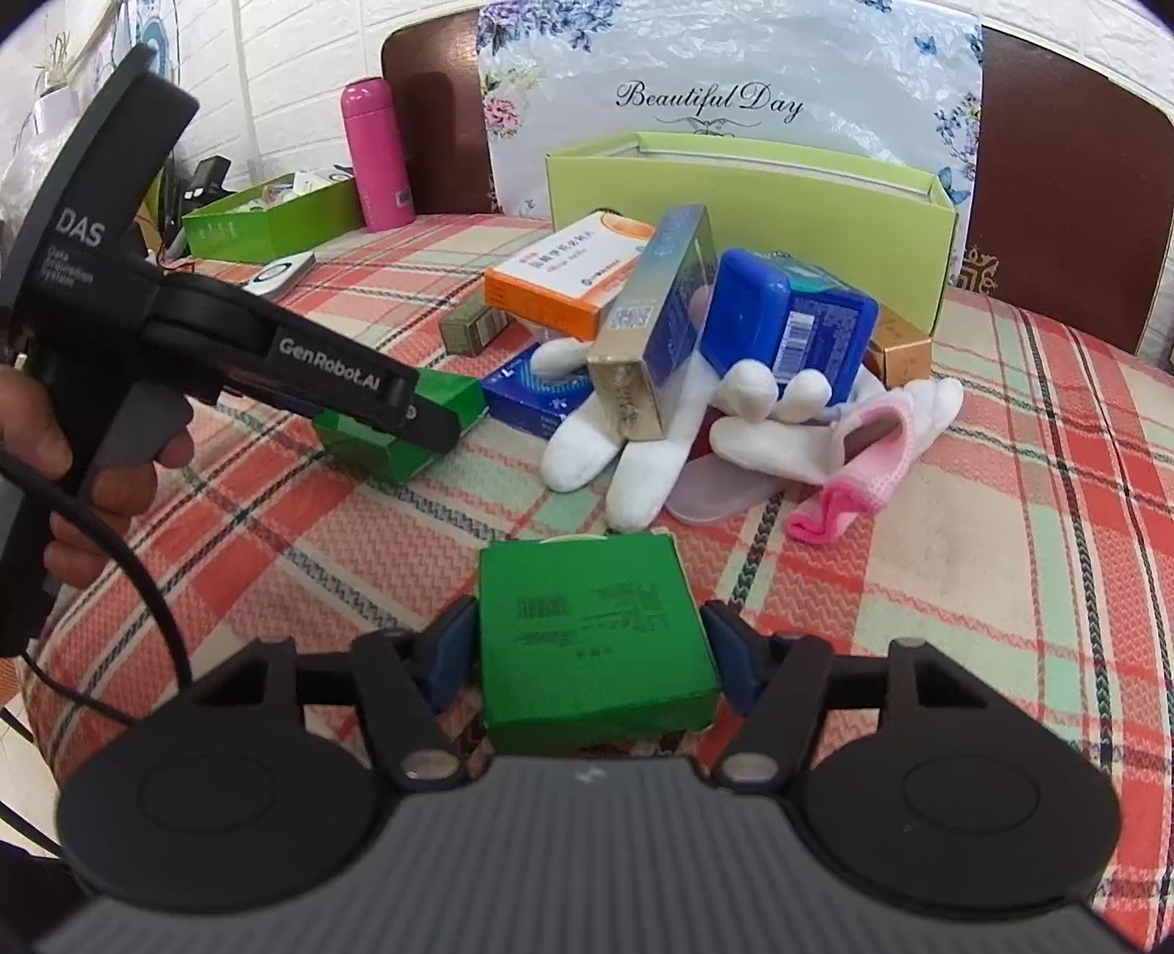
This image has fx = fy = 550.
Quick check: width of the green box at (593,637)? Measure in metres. 0.052 metres
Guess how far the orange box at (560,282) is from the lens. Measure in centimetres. 25.4 centimetres
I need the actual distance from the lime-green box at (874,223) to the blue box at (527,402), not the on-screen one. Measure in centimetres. 22.8 centimetres
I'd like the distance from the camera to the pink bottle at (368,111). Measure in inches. 18.9 inches
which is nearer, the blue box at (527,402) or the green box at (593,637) the green box
